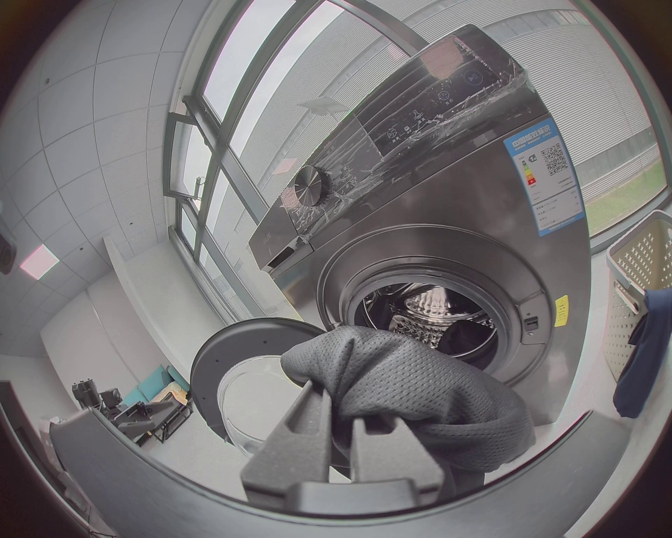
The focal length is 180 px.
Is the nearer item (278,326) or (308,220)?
(308,220)

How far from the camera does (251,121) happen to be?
1.103 m

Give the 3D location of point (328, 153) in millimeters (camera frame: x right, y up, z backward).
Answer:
(-11, 155, -219)

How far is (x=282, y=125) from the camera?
100.9 centimetres

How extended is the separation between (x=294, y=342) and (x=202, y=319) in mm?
3672

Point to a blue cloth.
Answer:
(641,350)

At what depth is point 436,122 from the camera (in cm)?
13.3

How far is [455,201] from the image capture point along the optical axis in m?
0.171

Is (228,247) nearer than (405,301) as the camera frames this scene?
No

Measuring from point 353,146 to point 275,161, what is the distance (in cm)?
127.3

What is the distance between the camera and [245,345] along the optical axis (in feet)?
1.181

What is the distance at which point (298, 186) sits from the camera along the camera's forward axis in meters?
0.256

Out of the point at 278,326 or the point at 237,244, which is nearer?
the point at 278,326

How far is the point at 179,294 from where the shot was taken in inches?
109.69

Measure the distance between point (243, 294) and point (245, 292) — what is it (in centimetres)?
6.0

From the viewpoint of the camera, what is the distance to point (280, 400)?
13.52 inches

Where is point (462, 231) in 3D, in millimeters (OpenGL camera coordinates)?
(147, 43, -184)

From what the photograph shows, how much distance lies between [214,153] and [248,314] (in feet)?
8.244
